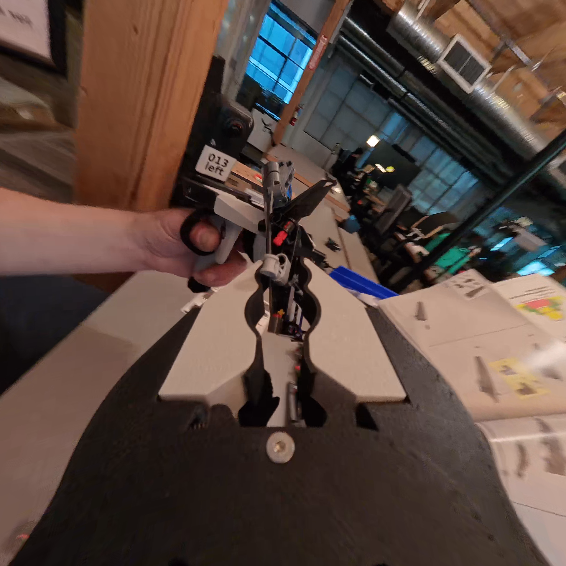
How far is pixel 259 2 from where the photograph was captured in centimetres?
424.1

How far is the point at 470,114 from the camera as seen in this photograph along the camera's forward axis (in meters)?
4.437

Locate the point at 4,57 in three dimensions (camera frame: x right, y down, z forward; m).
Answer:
(-2.122, -1.713, 1.808)

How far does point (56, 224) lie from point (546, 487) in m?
0.539

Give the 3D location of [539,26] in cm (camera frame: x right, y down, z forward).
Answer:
(334.6, -333.4, 309.2)

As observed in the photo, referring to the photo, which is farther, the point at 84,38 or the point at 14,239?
the point at 84,38

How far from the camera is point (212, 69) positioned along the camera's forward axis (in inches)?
41.74

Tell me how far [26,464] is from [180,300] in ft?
0.867

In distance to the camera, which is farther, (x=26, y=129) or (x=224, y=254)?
(x=26, y=129)

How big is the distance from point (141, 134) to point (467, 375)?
2.494 ft

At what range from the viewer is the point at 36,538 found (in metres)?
0.041

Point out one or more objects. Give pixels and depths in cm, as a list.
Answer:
- black wing panel [306, 202]: 14.4 cm
- model [288, 306]: 13.9 cm

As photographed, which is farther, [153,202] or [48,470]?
[153,202]

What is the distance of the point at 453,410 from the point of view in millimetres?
60

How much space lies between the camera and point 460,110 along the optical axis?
14.814 ft

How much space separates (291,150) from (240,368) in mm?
2909

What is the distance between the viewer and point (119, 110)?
1.672 feet

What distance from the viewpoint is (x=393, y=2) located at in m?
3.542
